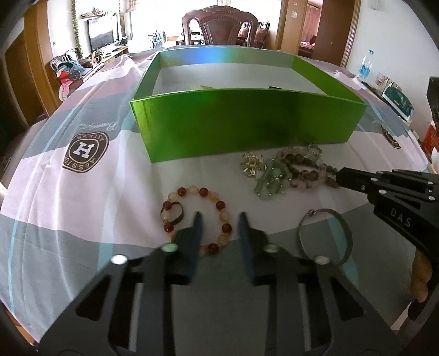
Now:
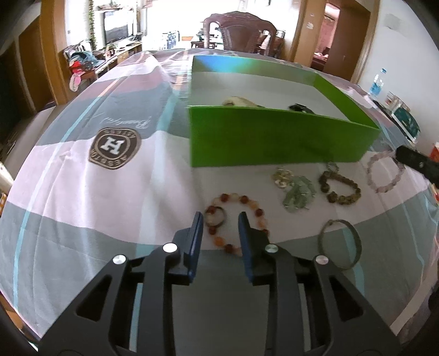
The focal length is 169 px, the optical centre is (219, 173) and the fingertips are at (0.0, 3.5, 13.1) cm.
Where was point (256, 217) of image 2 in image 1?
[217, 211]
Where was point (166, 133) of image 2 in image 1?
[129, 132]
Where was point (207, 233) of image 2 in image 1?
[164, 230]
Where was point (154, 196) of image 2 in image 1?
[115, 195]
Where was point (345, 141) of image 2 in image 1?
[327, 119]
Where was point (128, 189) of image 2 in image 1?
[95, 190]
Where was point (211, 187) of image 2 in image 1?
[170, 181]
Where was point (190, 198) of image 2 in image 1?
[147, 195]
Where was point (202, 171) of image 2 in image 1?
[162, 166]
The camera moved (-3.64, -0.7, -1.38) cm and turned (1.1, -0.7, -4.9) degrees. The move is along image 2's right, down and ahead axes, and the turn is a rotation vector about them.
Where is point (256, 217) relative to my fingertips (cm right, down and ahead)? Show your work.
Match in image 1: (217, 211)
Lens distortion: small
Corrected for the turn = (217, 211) rotated by (-1.1, 0.7, 4.9) degrees = (216, 214)
Shift in x = 216 - 256 = -40 px
Pixels from centre = 216 - 219 = -3 px
Depth = (focal length × move right - pixels from centre × move ahead) / shift = (169 × (-3.64) - (-3) × (-1.38)) / (-40) = (-615.16 - 4.14) / (-40) = -619.3 / (-40) = 15.5 cm
Right of the camera ≈ 3.5 cm
Down from the camera ≈ 4.2 cm
From the fingertips = (right, down, depth) - fingertips = (3.5, 4.2, 15.5) - (0.0, 3.5, 13.1) = (3.5, 0.7, 2.4) cm
If I closed now, would that point be between the fingertips? no
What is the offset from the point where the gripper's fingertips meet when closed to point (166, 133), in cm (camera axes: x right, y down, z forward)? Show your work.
Match in image 1: (129, 132)
Lens distortion: too large to triangulate
Depth ≈ 20.0 cm
Right of the camera ≈ -6.6 cm
Down from the camera ≈ -5.0 cm
From the fingertips = (right, down, depth) - fingertips = (-6.6, -5.0, 20.0) - (0.0, 3.5, 13.1) = (-6.6, -8.5, 6.9) cm
If I closed now, would that point be between the fingertips? no
